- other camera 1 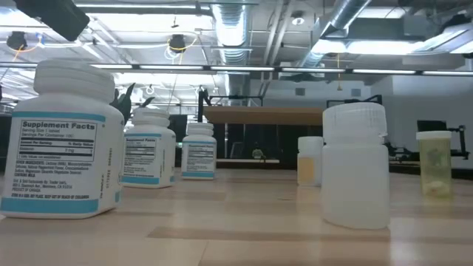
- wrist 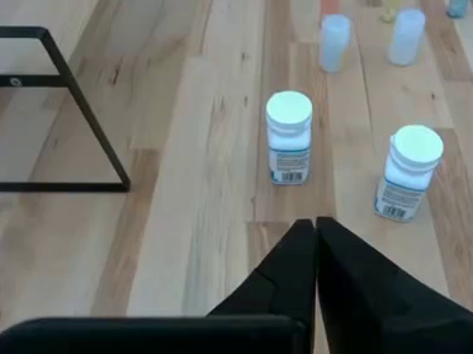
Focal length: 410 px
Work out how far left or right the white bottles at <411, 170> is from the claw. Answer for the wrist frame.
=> Estimate: 9.5 centimeters to the right.
